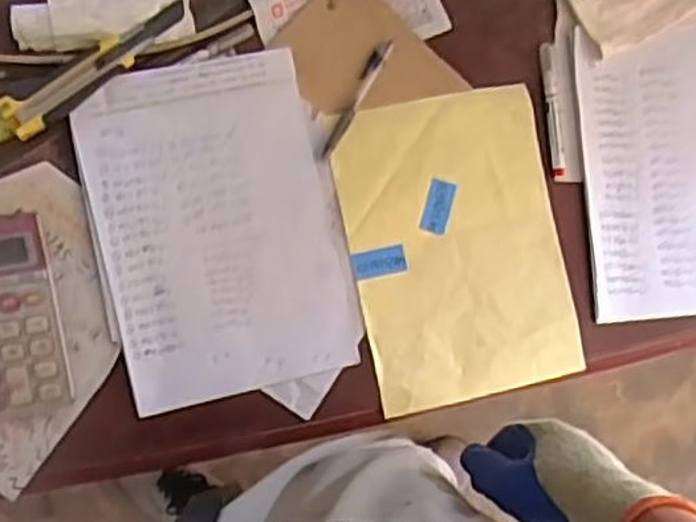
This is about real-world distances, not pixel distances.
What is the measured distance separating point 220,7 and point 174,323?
298mm

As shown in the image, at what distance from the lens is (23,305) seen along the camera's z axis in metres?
0.726

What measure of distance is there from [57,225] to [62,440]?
0.191 metres

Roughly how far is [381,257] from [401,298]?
44 mm

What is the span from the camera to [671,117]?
0.893m

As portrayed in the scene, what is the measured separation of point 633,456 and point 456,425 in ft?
1.050

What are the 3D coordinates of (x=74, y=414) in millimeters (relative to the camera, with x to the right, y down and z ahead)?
(-242, 136, 747)

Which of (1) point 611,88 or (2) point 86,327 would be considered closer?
(2) point 86,327

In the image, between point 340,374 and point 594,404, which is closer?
point 340,374

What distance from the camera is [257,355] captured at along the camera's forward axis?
2.574 ft

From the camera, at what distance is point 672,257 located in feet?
2.859

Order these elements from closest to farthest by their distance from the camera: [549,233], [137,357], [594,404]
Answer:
1. [137,357]
2. [549,233]
3. [594,404]

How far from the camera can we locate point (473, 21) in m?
0.855

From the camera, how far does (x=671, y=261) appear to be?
86.9 centimetres

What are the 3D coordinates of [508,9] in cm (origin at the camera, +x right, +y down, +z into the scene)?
(15.9, -24.9, 86.4)

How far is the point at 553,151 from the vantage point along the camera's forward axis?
2.803ft

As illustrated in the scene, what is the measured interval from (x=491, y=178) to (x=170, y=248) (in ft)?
1.034

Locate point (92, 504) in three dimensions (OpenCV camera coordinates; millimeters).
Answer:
(-381, 362, 1250)

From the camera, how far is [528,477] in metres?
0.587

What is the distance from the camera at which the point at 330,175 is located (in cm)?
81.0

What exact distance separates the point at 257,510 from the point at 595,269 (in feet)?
1.425

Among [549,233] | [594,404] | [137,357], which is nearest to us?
[137,357]

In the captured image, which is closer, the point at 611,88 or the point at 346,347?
the point at 346,347
